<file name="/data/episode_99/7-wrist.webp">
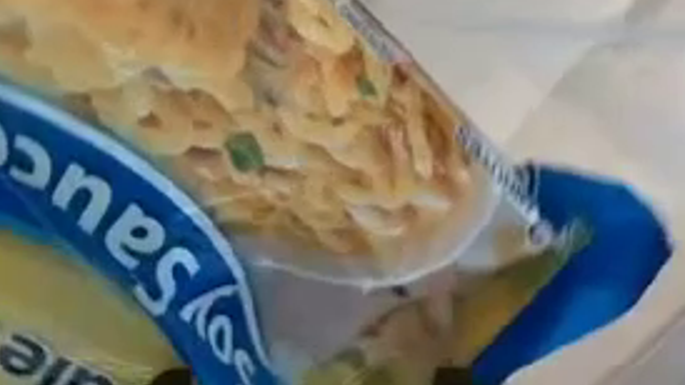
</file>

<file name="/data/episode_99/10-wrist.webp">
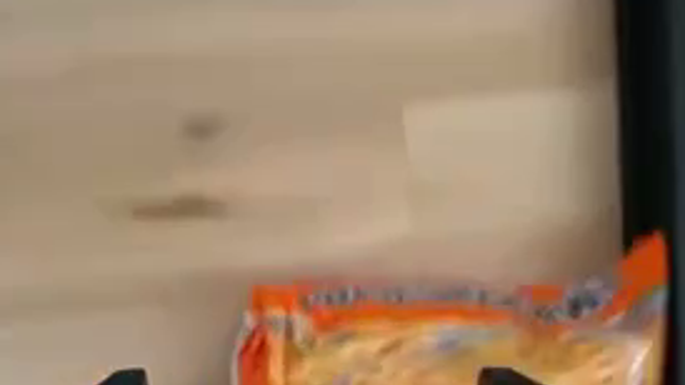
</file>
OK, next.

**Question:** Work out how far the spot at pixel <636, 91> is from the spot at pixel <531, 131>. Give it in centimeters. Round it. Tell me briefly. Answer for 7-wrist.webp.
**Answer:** Somewhere around 3cm.

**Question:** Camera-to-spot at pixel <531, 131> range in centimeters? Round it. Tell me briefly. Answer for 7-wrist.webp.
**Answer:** 18cm, roughly.

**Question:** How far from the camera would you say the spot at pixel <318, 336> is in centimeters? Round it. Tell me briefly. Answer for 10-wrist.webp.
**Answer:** Roughly 19cm from the viewpoint.

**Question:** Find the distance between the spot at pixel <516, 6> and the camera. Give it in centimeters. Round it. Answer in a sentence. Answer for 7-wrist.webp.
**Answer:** The camera is 17cm from the spot at pixel <516, 6>.

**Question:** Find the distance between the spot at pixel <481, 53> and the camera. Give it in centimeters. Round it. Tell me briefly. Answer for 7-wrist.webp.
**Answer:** Estimated at 17cm.

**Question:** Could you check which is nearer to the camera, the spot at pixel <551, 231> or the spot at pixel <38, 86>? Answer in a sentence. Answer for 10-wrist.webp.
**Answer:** The spot at pixel <38, 86> sits closer.

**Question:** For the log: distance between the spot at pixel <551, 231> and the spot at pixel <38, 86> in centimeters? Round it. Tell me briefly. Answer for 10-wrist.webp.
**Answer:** About 15cm.

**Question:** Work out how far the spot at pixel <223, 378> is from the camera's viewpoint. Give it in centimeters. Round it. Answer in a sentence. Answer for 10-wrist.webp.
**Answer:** It's 21cm away.

